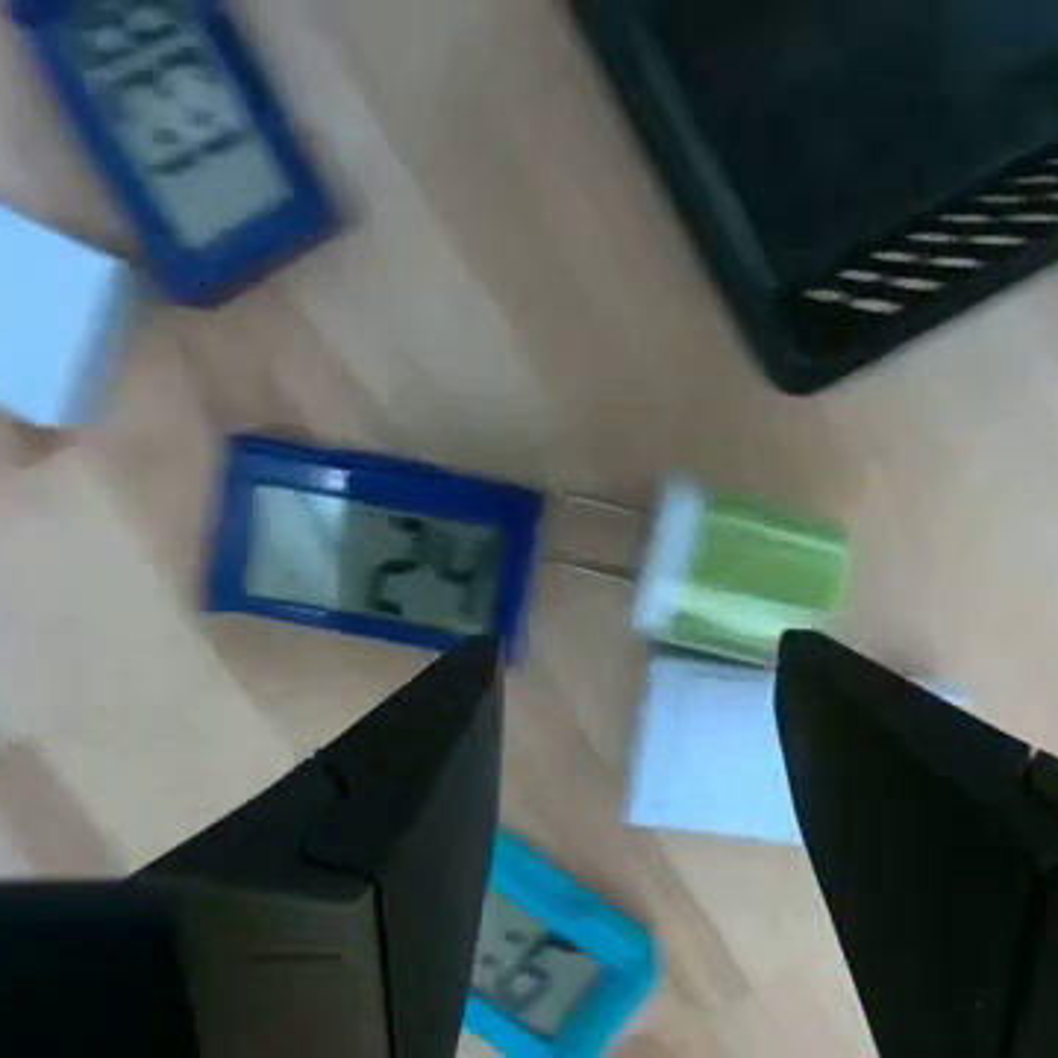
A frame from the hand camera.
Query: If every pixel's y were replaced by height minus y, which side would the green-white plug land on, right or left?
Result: right
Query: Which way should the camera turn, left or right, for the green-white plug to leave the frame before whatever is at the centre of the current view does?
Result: left
